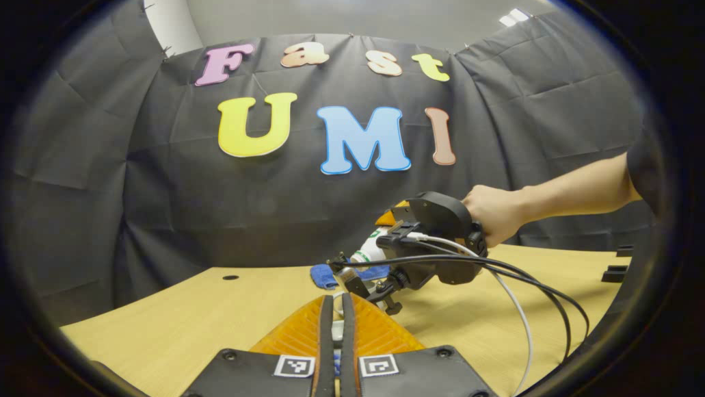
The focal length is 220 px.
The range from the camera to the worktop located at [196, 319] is 12 inches.
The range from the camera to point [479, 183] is 37 inches.
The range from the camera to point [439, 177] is 36 inches.
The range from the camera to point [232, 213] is 29 inches.
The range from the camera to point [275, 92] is 32 inches.
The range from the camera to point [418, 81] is 38 inches.
